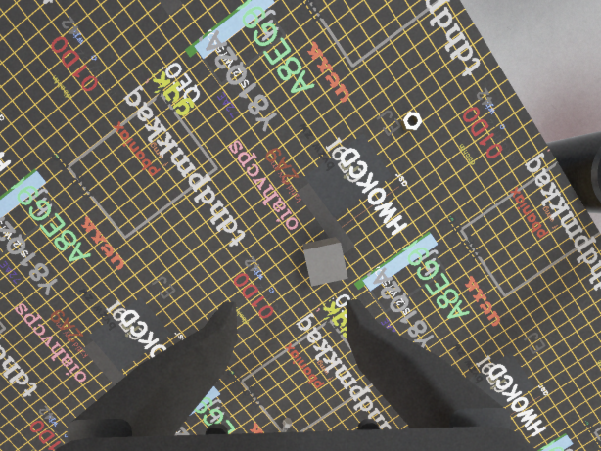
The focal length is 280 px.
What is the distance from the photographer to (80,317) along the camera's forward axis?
0.303m

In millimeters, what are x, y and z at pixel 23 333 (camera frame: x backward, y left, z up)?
(-304, 306, -120)

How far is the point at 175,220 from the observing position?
0.964 ft

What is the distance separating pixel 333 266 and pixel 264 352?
0.134m

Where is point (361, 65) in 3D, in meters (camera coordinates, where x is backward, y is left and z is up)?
(-0.281, -0.061, 0.160)

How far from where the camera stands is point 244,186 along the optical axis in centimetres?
29.1

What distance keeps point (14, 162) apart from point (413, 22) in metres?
0.429

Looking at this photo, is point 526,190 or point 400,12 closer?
point 400,12

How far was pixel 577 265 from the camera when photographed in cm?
30.7

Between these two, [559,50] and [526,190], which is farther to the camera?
[559,50]

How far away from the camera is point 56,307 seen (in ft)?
0.989

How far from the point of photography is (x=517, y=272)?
0.306 metres

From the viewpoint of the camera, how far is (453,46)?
0.281 metres

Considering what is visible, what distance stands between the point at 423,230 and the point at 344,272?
104mm

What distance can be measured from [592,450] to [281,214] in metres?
0.461

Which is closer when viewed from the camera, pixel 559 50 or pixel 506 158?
pixel 506 158

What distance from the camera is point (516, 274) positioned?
12.07 inches
